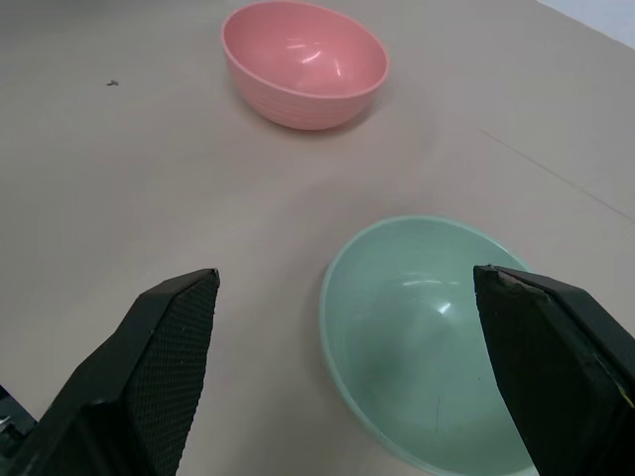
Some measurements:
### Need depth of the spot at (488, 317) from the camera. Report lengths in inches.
I'd estimate 3.6 inches.

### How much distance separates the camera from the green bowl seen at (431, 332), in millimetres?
Roughly 229 millimetres from the viewpoint.

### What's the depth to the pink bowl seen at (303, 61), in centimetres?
Estimated at 35.4 centimetres.

